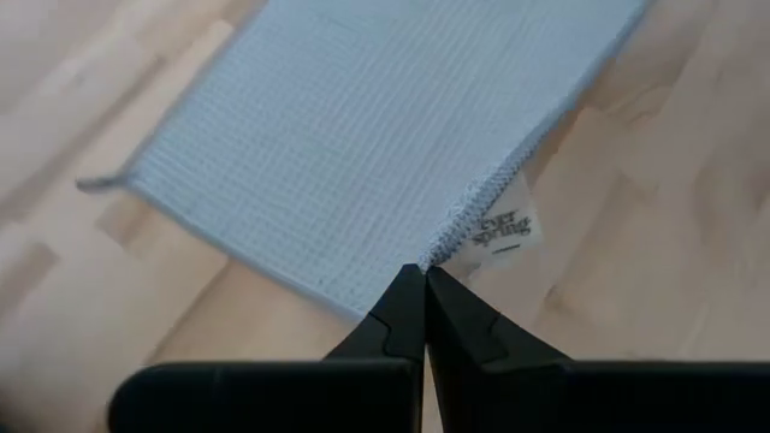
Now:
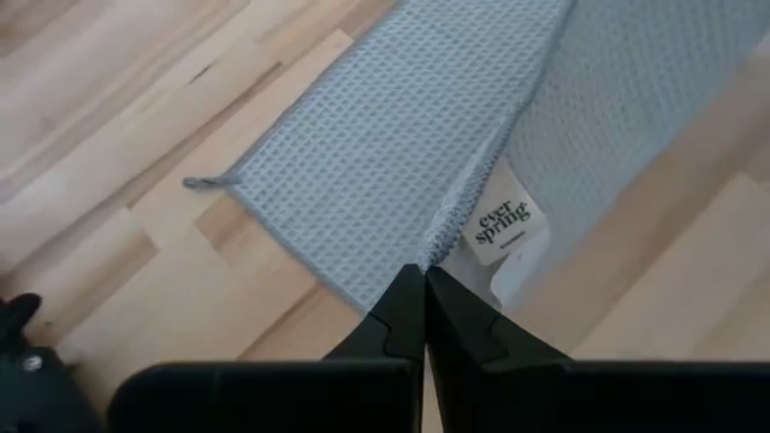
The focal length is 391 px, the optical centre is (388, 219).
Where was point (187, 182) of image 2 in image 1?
[80, 184]
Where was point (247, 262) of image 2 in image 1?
[156, 253]
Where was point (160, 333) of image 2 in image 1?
[73, 339]
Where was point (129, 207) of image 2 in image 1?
[18, 220]
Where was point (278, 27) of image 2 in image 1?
[156, 21]
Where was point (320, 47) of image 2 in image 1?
[202, 37]
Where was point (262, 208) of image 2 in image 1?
[164, 197]
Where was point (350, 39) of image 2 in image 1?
[231, 27]
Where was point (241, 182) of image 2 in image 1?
[138, 175]
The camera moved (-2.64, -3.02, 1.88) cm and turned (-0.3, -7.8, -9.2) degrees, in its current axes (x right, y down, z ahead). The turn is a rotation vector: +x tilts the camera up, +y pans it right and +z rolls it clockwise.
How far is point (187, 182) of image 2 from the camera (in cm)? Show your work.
In image 1: (80, 184)
Lens distortion: small
With the camera's turn undone = (80, 184) rotated by (0.3, 7.8, 9.2) degrees = (167, 145)
Disparity in y = 145 - 182 = -37 px
Pixels from centre = 145 - 219 = -74 px
Depth = (focal length * move down - pixels from centre * move ahead) / disparity = (391 * (-3.02) - (-74) * 1.88) / (-37) = (-1180.82 - (-139.12)) / (-37) = -1041.7 / (-37) = 28.2 cm
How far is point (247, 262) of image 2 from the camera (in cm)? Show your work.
In image 1: (156, 253)
Lens distortion: small
With the camera's turn undone = (156, 253) rotated by (0.3, 7.8, 9.2) degrees = (221, 218)
Disparity in y = 218 - 262 = -44 px
Pixels from centre = 218 - 219 = -1 px
Depth = (focal length * move down - pixels from centre * move ahead) / disparity = (391 * (-3.02) - (-1) * 1.88) / (-44) = (-1180.82 - (-1.88)) / (-44) = -1178.94 / (-44) = 26.8 cm
